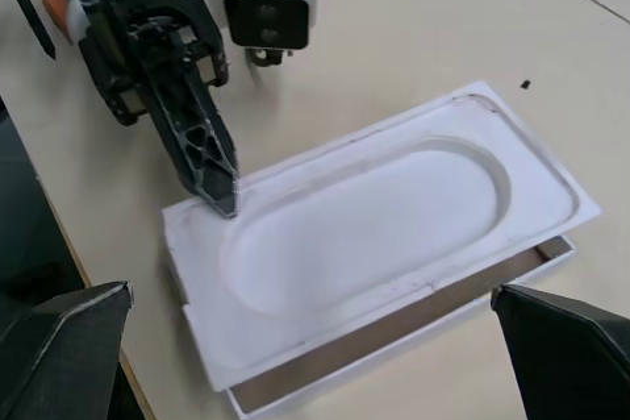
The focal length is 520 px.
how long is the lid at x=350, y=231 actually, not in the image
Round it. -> 7 inches
